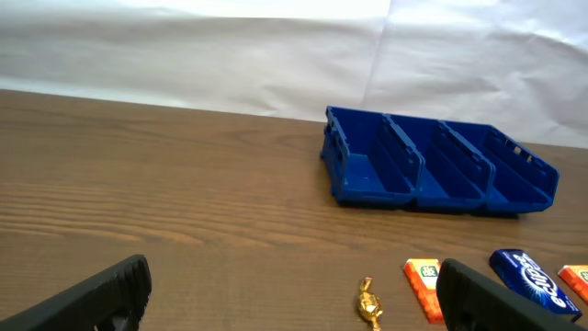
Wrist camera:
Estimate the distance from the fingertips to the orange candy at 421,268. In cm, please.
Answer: 26.4
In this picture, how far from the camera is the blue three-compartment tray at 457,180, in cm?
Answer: 43.0
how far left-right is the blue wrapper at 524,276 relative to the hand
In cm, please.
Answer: right 23.3
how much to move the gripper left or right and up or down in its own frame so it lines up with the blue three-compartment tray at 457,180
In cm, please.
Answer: right 22.7 / down 13.7
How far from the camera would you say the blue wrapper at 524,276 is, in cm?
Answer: 30.4
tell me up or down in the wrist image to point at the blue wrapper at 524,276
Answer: down
